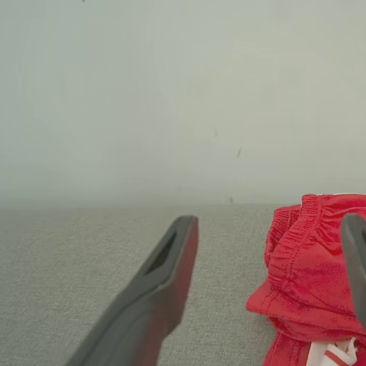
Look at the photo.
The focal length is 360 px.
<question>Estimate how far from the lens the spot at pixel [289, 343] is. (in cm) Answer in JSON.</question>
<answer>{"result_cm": 24.0}</answer>
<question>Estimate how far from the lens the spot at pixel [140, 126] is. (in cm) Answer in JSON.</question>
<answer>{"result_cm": 60.5}</answer>
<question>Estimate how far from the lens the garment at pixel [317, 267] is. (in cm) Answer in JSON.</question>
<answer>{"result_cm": 22.2}</answer>
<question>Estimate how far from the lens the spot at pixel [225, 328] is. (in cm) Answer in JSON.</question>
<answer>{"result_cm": 27.8}</answer>
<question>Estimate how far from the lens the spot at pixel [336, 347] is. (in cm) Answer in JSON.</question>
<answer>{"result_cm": 19.7}</answer>
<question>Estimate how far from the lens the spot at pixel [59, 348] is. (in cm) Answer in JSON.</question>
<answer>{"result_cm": 30.4}</answer>
